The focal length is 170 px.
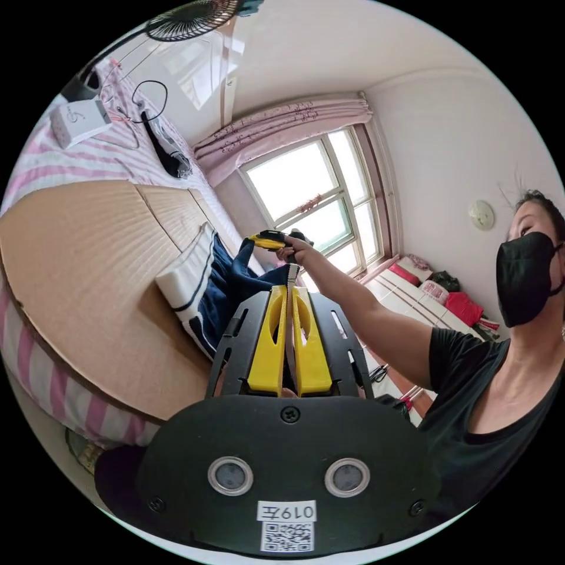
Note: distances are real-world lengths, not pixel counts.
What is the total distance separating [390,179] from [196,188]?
446.7cm

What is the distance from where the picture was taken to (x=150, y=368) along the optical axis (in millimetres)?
150

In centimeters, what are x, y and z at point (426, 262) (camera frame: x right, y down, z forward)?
(411.8, -68.7, 373.4)

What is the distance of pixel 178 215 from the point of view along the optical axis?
1.678 feet

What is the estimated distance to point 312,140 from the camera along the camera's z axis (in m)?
2.763

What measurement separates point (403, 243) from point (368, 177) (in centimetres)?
229.1

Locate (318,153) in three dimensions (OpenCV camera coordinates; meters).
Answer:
(0.767, -3.073, 3.061)

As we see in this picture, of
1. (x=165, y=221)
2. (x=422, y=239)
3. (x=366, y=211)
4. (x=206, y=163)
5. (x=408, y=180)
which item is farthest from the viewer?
(x=366, y=211)

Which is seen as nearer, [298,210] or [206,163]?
[206,163]

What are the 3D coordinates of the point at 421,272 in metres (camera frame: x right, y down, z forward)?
(3.986, -0.416, 3.855)

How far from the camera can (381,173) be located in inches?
124.84

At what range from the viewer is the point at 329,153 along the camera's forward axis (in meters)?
3.040

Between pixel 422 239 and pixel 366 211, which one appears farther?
pixel 366 211

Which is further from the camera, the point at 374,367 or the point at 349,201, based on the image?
the point at 349,201

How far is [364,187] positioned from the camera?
12.344ft

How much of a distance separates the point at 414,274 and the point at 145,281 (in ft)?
17.953

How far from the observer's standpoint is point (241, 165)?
8.789 feet

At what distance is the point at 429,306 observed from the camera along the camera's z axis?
3.180m

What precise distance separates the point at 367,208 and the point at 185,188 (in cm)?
475.2

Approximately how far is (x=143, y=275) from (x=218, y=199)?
3.305 m

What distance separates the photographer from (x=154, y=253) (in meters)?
0.277

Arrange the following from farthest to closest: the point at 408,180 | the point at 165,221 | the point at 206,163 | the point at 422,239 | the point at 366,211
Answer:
the point at 366,211
the point at 422,239
the point at 408,180
the point at 206,163
the point at 165,221

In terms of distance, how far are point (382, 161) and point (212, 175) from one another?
393.9cm
